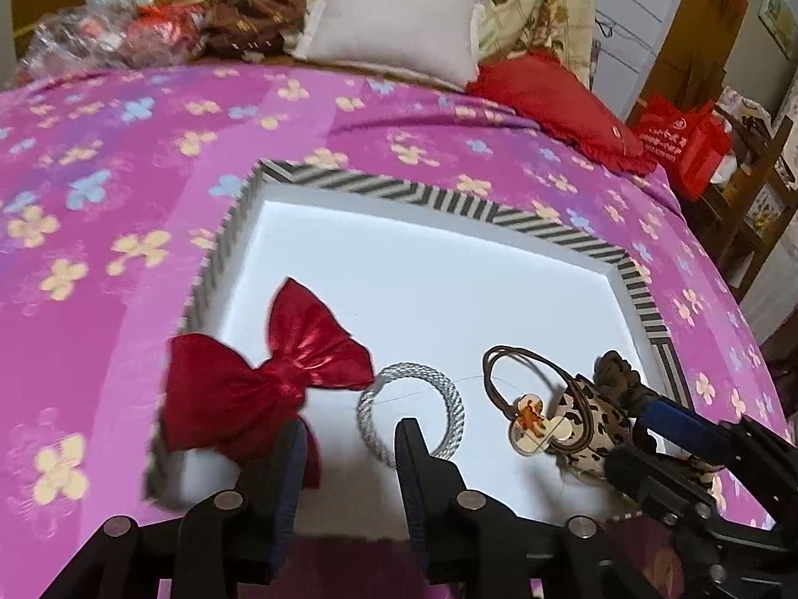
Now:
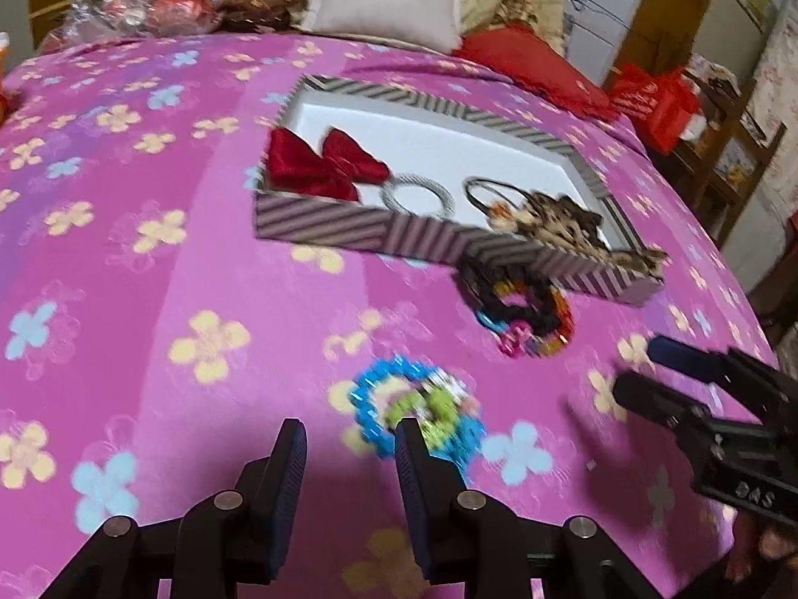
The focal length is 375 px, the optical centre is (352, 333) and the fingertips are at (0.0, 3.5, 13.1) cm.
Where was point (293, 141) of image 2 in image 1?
[209, 354]
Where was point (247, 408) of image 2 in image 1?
out of view
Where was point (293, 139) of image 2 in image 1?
[210, 350]
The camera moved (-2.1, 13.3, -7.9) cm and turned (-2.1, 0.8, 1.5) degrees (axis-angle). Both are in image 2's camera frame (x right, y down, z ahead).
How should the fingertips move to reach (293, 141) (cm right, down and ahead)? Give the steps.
In image 1: (209, 354)
Lens distortion: too large to triangulate
Depth by eye: about 22.1 cm
Right of the camera: about -3.9 cm
Down from the camera: about -12.6 cm
From the fingertips = (right, down, depth) - fingertips = (-3.9, -12.6, 22.1) - (0.0, 3.5, 13.1) = (-3.9, -16.1, 9.0) cm
If I closed now, would that point be between the fingertips? no
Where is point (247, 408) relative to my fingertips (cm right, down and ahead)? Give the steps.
In image 1: out of view, so can't triangulate
Depth by eye: about 16.3 cm
Right of the camera: about -4.8 cm
Down from the camera: about 3.4 cm
From the fingertips = (right, down, depth) - fingertips = (-4.8, 3.4, 16.3) - (0.0, 3.5, 13.1) = (-4.8, -0.1, 3.2) cm
If I closed now, would that point be between the fingertips? no
